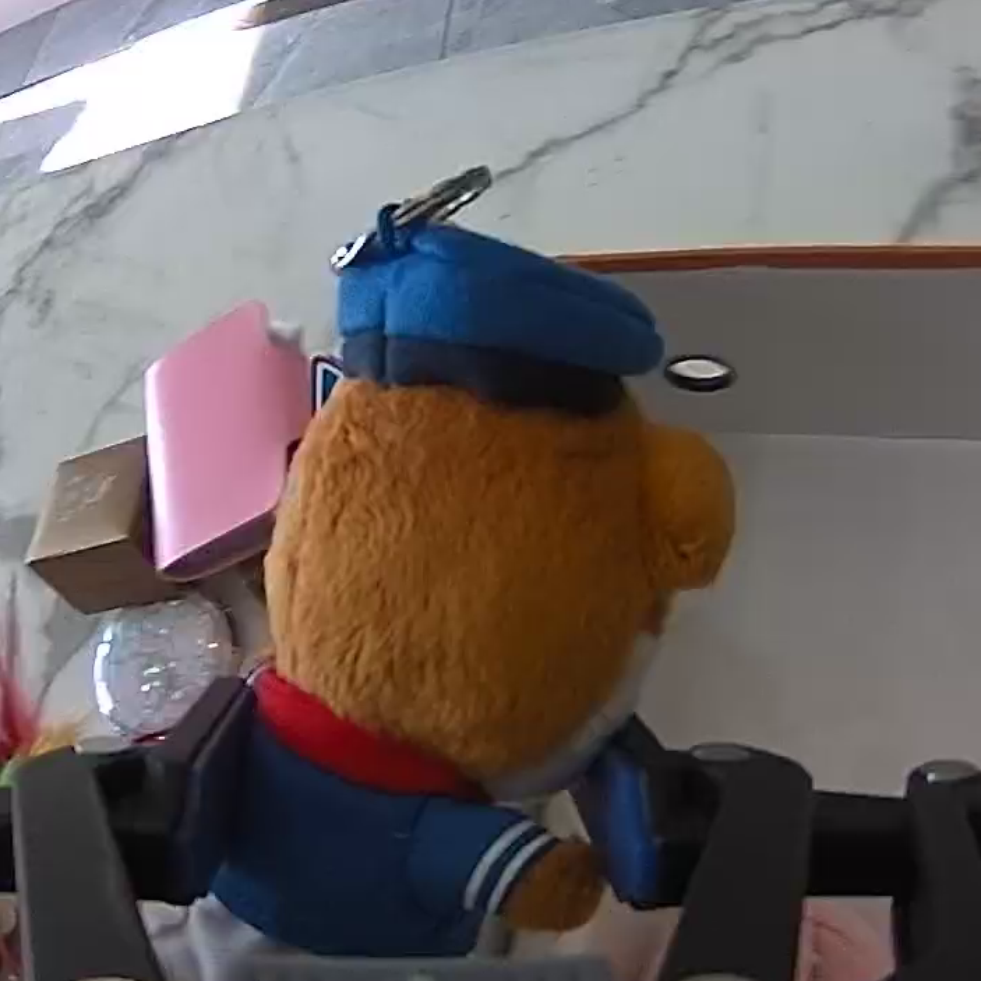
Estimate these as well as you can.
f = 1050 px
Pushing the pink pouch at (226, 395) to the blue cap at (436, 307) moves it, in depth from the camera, closer
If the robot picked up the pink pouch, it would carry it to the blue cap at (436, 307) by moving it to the right in the frame.
